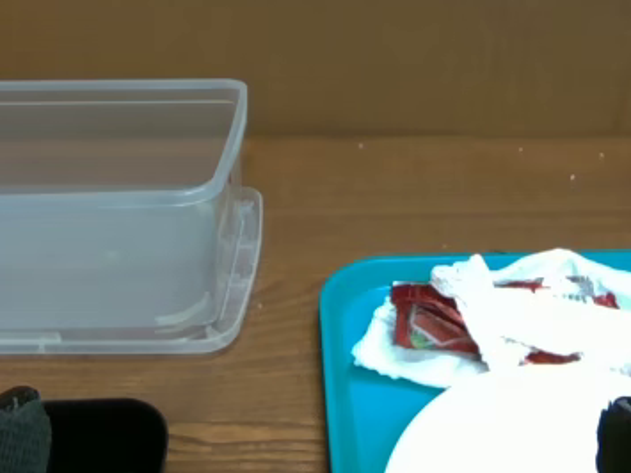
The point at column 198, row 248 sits 12.8in from the camera.
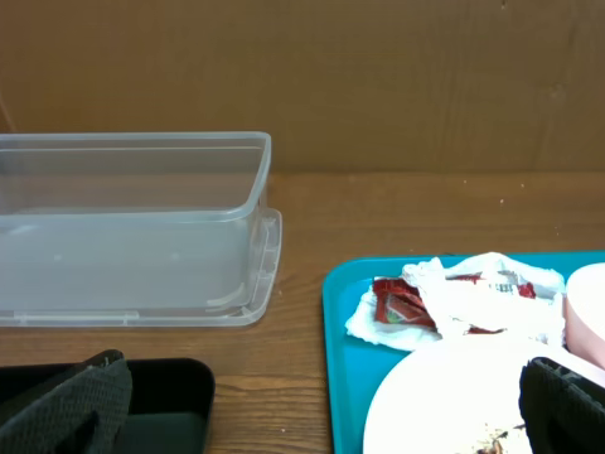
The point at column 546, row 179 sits 22.6in from the camera.
